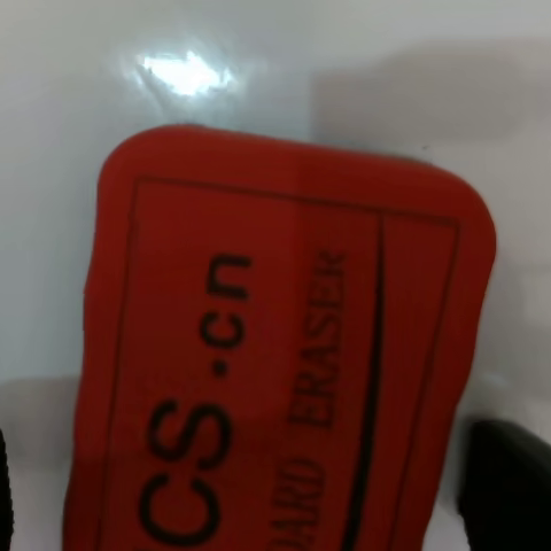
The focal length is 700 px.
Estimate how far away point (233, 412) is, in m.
0.102
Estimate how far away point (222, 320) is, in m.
0.100
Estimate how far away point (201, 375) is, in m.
0.102
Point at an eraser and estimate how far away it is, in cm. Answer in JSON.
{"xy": [278, 344], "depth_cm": 10.0}
